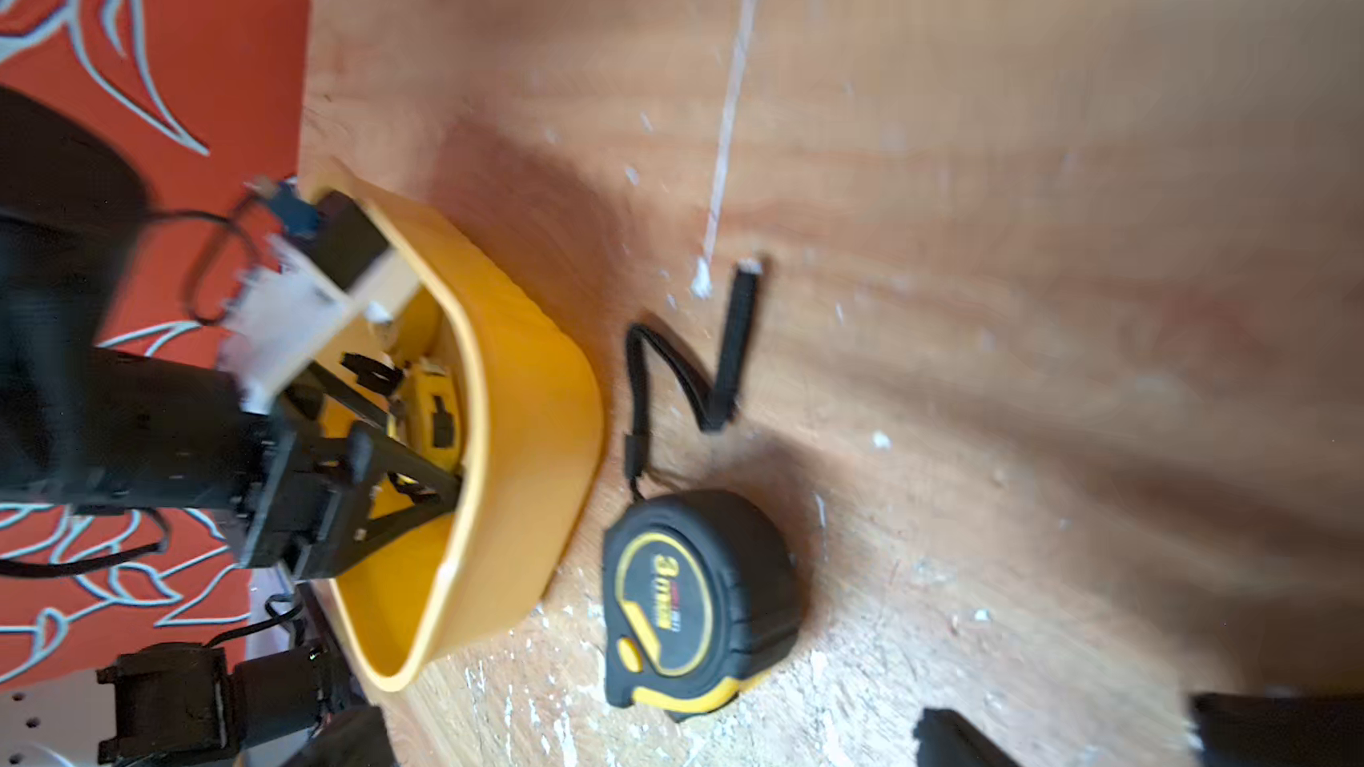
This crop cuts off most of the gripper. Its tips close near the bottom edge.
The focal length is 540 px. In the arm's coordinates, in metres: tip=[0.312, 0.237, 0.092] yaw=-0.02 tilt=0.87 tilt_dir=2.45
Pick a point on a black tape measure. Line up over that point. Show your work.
Black tape measure: at (699, 582)
Spot straight below the gripper: (855, 633)
Error right in the picture ≈ -0.029 m
Error up in the picture ≈ 0.014 m
Picture right, in the arm's axes = (cos(yaw), sin(yaw)) = (cos(-0.02), sin(-0.02)) = (1.000, -0.020)
Picture up, in the arm's axes = (-sin(yaw), cos(yaw)) = (0.020, 1.000)
Move = error right * picture right + error up * picture up = -0.029 * (1.000, -0.020) + 0.014 * (0.020, 1.000) = (-0.029, 0.015) m
Target = tip + move = (0.312, 0.237) + (-0.029, 0.015) = (0.283, 0.252) m
Distance to move = sqrt((-0.029)^2 + 0.015^2) = 0.033 m
Lined up before the move (within 0.02 m)? 0.033 >= 0.02, so no
